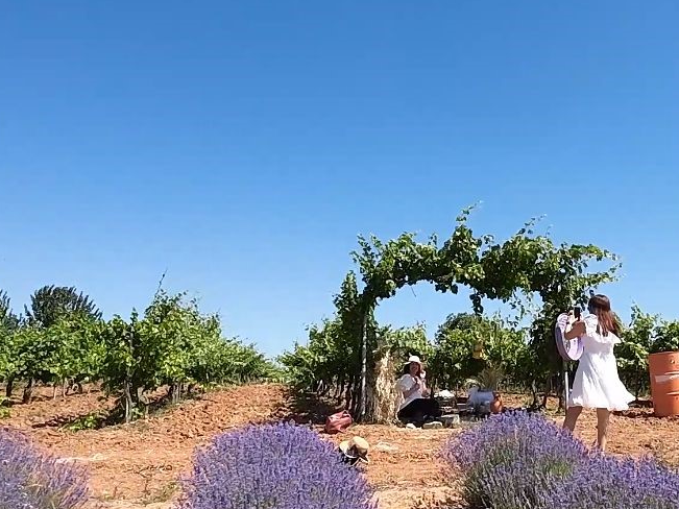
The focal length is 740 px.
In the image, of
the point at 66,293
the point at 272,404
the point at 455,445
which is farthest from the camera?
the point at 66,293

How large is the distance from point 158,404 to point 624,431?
25.2 feet

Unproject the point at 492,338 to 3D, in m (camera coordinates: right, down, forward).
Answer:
(2.68, 1.47, 12.51)

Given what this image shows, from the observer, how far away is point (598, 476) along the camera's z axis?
311cm

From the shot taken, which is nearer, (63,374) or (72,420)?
(72,420)

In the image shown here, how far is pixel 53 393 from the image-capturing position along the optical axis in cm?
1814

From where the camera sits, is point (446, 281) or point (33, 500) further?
point (446, 281)

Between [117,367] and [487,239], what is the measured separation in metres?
5.12

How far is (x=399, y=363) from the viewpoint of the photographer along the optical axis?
9595mm

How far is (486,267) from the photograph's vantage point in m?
9.21

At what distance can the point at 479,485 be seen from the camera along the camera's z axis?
3.96 meters

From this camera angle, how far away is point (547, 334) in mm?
9915

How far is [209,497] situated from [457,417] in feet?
19.9

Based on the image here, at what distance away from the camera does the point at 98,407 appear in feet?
39.8

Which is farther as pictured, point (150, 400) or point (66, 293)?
point (66, 293)

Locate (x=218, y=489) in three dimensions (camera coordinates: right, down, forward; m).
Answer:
(-0.52, 1.06, 3.45)

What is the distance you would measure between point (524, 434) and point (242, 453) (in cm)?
159

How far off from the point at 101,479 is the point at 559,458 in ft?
12.1

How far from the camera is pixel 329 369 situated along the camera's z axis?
1113 cm

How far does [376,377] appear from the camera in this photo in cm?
915

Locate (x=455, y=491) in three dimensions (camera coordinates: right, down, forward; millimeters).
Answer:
(747, 1514, 4611)

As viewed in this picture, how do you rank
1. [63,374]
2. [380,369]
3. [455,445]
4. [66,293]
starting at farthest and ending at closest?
[66,293]
[63,374]
[380,369]
[455,445]

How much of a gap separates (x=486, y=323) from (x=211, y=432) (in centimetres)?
607
